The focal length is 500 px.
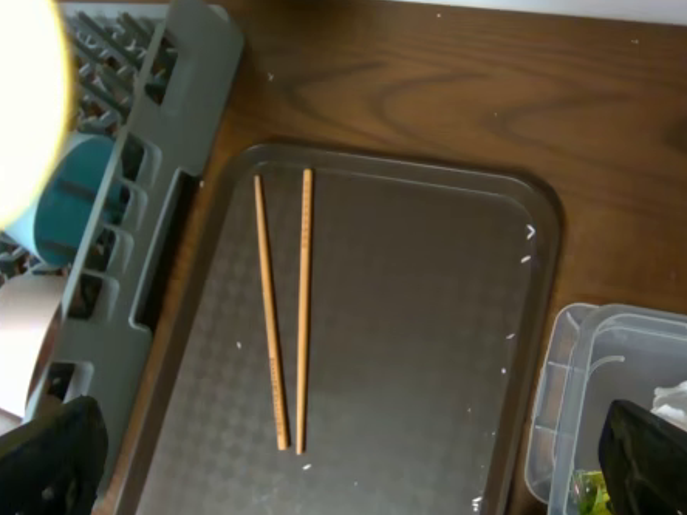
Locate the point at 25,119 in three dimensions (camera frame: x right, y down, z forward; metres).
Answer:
(-0.165, -0.071, 0.260)

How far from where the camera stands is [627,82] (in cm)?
39.4

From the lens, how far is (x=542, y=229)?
1.259 ft

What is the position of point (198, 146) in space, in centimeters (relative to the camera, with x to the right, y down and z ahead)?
(-13.8, -10.6, 48.0)

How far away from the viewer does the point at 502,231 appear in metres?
0.394

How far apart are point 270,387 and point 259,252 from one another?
11.8 centimetres

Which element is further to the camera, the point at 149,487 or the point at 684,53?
the point at 149,487

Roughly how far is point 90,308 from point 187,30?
253mm

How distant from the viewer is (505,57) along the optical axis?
0.430 m

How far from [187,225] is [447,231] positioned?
0.245 m

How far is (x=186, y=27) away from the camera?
43.8cm

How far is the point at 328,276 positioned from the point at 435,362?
0.114 m

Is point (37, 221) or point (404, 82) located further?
point (404, 82)

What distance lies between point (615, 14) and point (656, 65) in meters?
0.056

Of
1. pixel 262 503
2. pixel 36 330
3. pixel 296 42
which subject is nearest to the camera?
pixel 36 330

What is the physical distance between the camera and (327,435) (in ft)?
1.299

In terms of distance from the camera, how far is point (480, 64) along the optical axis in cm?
43.5

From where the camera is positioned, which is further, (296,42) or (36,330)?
(296,42)

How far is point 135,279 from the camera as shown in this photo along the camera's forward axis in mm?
438

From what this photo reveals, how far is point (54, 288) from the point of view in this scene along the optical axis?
0.389 metres

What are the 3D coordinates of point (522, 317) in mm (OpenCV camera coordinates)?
(133, 45, 374)

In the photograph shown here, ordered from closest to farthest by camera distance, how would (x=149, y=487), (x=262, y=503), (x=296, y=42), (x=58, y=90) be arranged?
(x=58, y=90)
(x=262, y=503)
(x=149, y=487)
(x=296, y=42)

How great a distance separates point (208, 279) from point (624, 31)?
41.1 centimetres
